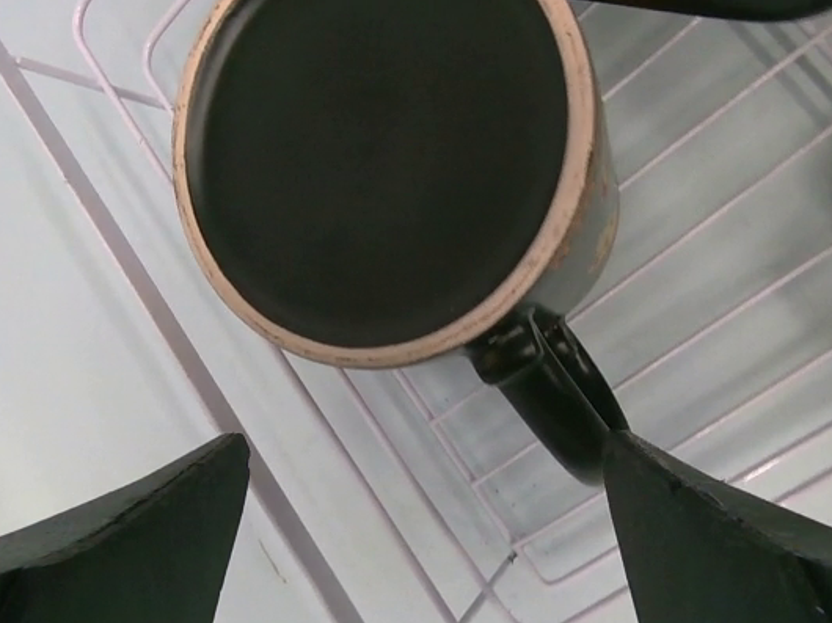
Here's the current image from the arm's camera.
the dish rack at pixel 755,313 left-right relation to gripper	Right
fingertip plane to the mug at pixel 396,184	4.2cm
depth of the dish rack	23.0cm
